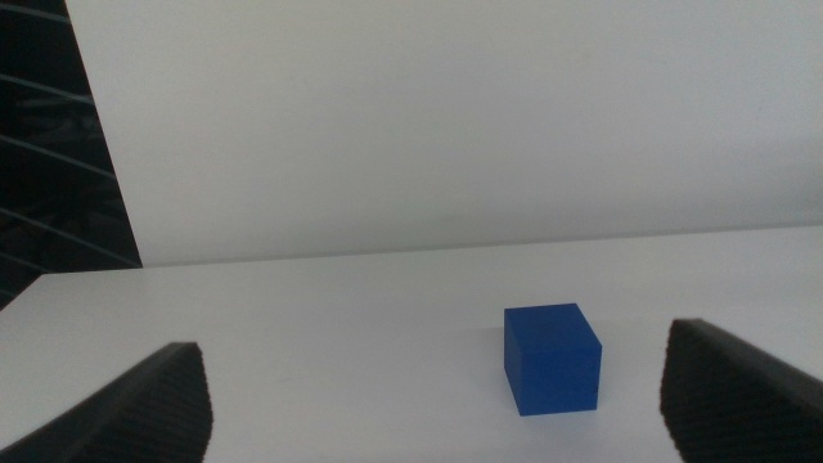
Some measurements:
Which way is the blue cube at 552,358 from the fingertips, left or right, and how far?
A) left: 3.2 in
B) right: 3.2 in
B
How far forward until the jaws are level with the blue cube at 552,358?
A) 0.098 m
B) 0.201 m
B
